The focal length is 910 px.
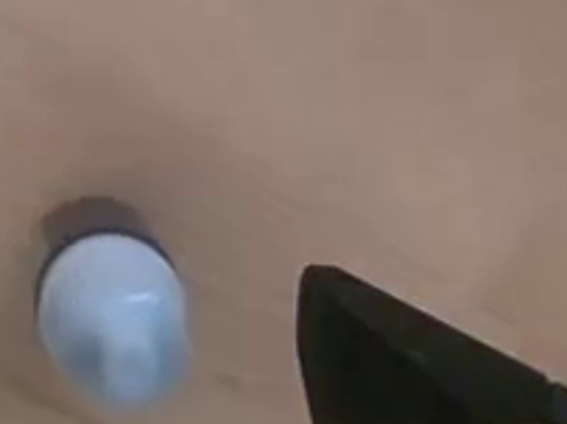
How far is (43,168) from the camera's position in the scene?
13.3 centimetres

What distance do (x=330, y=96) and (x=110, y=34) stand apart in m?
0.035

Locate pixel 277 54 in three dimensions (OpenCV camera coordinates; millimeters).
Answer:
(-1, -24, 141)

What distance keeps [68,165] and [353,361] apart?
5.9 cm

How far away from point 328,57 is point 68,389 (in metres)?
0.065

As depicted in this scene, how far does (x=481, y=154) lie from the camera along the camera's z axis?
15.3 cm

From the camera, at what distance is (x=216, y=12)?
0.449ft

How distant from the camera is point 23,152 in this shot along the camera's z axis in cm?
13.2

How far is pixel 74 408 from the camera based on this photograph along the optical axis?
14.0 centimetres

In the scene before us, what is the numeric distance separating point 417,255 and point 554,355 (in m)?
0.029

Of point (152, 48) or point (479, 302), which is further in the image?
point (479, 302)

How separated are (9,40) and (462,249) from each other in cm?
7.9

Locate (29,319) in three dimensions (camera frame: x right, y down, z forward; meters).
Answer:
(-0.039, 0.017, 0.136)

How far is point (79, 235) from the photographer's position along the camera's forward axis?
13.3cm

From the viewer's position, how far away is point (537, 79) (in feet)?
0.503

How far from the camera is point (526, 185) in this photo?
0.511 feet

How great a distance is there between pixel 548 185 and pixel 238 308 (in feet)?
0.174

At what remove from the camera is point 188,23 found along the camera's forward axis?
5.35 inches

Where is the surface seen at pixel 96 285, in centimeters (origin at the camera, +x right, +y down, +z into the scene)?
(-2.5, 1.0, 12.2)
